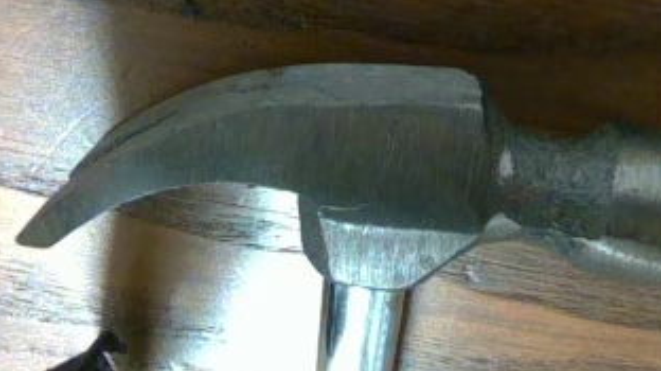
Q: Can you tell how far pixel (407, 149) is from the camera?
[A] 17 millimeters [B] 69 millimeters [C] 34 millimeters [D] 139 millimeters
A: [B] 69 millimeters
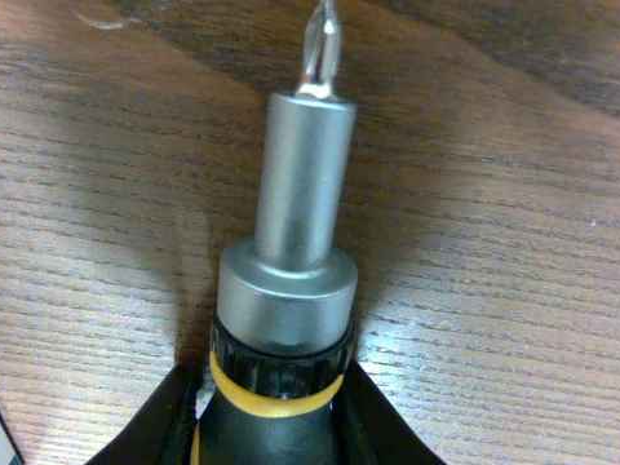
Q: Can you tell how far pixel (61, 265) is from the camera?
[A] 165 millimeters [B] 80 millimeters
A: [B] 80 millimeters
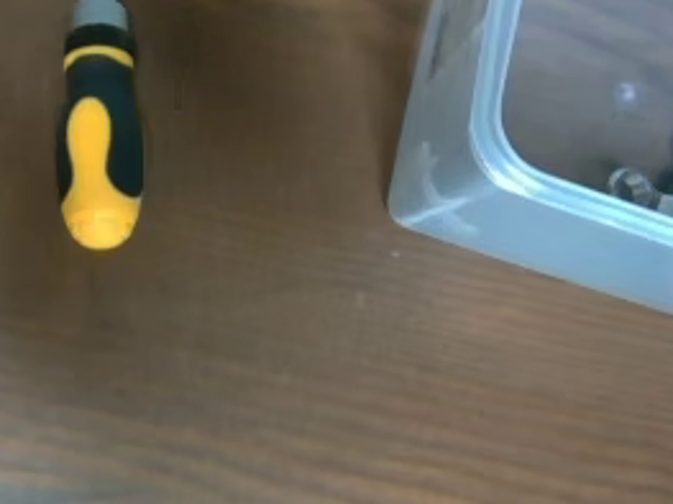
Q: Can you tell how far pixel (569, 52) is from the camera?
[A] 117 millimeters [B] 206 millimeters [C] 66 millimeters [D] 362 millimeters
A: [D] 362 millimeters
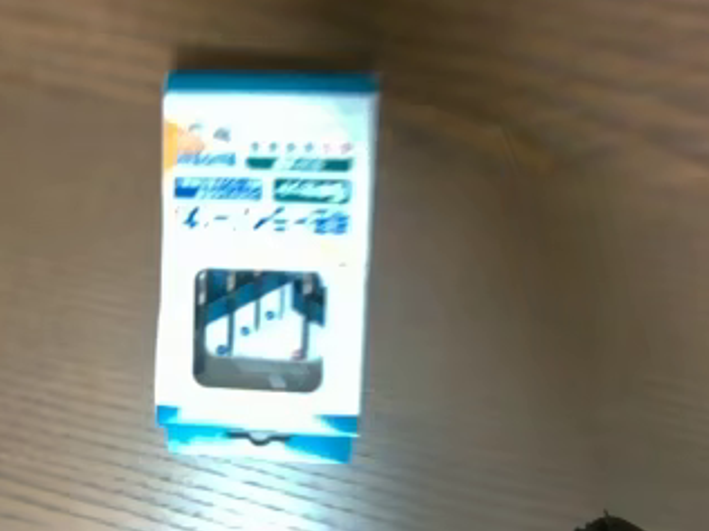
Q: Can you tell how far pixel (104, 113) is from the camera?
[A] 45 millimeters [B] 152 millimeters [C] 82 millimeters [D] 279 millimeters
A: [D] 279 millimeters
